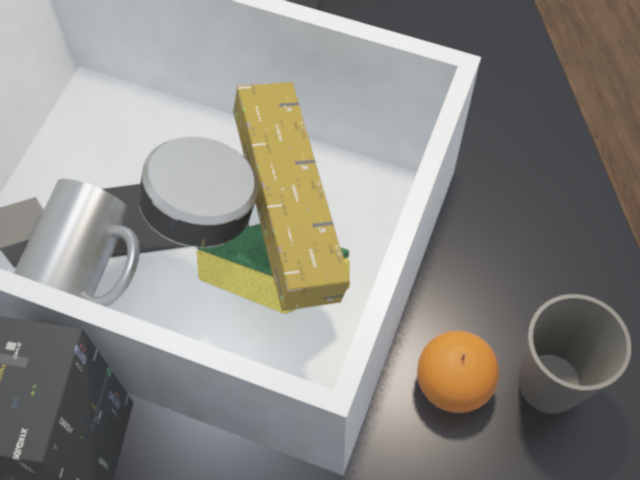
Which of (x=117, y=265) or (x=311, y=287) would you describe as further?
(x=117, y=265)

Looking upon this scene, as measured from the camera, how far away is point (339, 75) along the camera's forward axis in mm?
746

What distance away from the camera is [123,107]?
34.22 inches

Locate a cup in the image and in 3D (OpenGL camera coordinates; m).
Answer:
(572,352), at (0.207, -0.092, -0.732)

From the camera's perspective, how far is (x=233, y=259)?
0.694 metres

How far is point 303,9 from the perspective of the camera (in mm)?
707

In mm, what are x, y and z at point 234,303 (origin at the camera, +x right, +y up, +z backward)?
(-74, -55, -774)

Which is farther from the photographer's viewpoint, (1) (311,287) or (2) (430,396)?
(2) (430,396)

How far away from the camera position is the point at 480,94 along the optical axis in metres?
0.875

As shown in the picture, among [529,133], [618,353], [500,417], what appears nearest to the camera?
[618,353]

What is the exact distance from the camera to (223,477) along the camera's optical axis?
710 mm

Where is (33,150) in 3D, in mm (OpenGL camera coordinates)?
(-273, 85, -848)

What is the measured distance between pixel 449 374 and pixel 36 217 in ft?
1.232

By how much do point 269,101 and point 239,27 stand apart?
0.089m

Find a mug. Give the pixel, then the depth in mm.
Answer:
(79, 242), 717 mm

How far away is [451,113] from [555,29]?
152.6 cm

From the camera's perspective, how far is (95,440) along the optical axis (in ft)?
2.128

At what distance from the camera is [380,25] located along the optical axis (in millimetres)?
916

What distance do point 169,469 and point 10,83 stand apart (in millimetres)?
363
